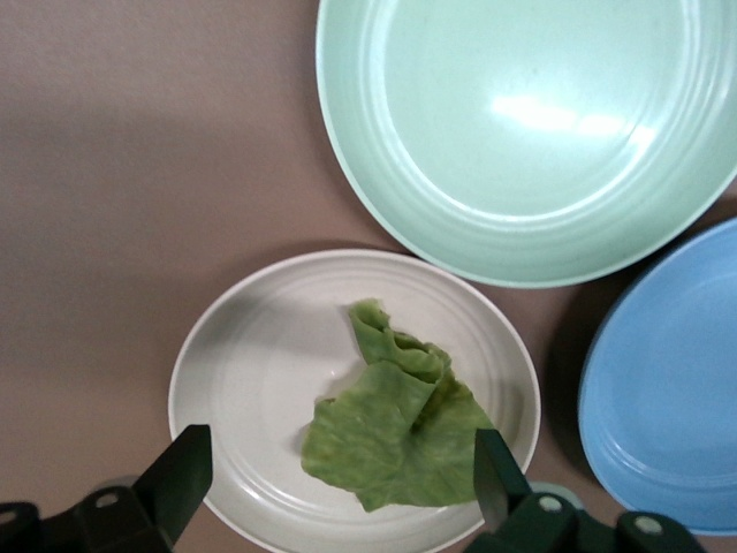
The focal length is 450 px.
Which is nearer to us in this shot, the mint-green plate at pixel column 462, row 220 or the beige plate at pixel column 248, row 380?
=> the mint-green plate
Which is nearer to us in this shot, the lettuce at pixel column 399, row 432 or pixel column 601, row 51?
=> pixel column 601, row 51
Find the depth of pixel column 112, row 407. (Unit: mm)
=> 261 millimeters
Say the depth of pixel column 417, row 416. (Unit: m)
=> 0.239 meters
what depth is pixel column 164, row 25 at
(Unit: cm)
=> 20.1 centimeters
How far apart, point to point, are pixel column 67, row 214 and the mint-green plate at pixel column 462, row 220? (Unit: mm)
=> 200 millimeters
